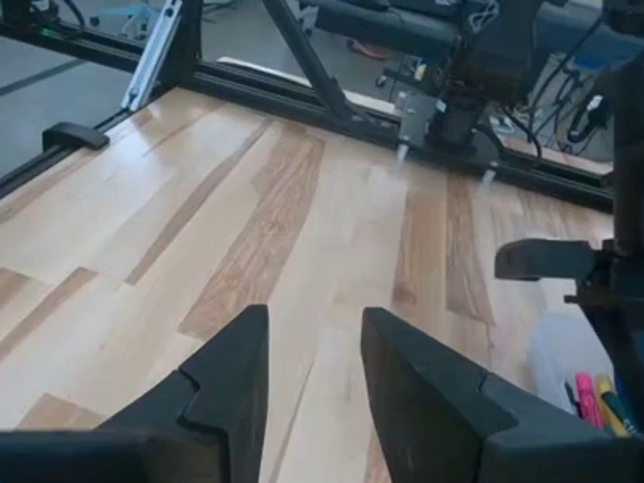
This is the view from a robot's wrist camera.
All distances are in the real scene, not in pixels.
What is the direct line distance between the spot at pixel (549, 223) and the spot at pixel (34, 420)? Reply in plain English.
My estimate is 21.1 inches.
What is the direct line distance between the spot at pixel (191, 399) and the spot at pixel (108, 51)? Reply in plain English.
My estimate is 28.6 inches.
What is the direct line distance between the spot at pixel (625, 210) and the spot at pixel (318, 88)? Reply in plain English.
My estimate is 16.7 inches.
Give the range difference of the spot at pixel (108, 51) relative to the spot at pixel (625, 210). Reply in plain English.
It's 14.7 inches deeper.
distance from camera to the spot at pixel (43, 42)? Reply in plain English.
Looks like 27.0 inches.
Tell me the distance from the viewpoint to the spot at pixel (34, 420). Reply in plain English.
Estimated at 9.9 inches.
